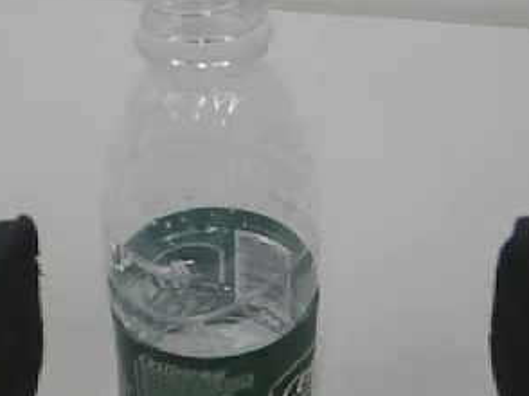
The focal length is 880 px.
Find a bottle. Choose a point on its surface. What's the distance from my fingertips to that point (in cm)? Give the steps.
Where the fingertips would meet: pixel (264, 254), depth ≈ 12.1 cm
Bottle: pixel (209, 182), depth ≈ 22.6 cm
Ahead = object depth - fingertip depth = 22.6 - 12.1 = 10.5 cm
Right of the fingertips ≈ -1.5 cm
Down from the fingertips ≈ 0.4 cm
Total distance = √(ahead² + right² + down²) = √(10.5² + (-1.5)² + 0.4²) = 10.6 cm
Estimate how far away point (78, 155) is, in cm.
43.2
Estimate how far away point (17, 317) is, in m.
0.108
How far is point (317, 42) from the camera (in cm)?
53.3
